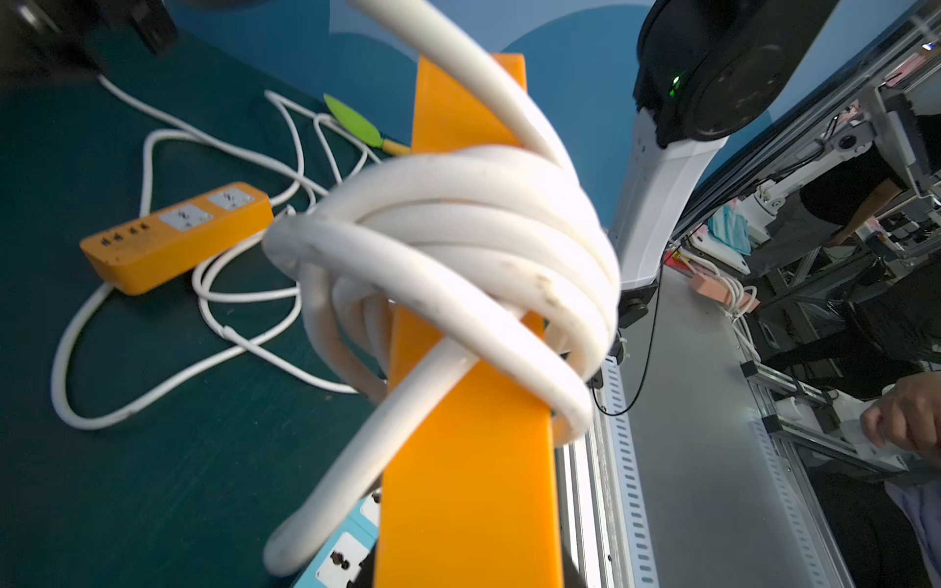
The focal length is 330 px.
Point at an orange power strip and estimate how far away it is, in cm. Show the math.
Position in the image: (138, 254)
Edges: (168, 207), (191, 268)
Span in the image = √((191 − 168)² + (268 − 207)²) = 65 px
Physical span ≈ 5.8 cm
Depth = focal length × physical span / span in the image = 330 × 5.8 / 65 = 29.4 cm
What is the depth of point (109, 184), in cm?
32.7
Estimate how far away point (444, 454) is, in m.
0.064
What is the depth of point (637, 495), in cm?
42.7
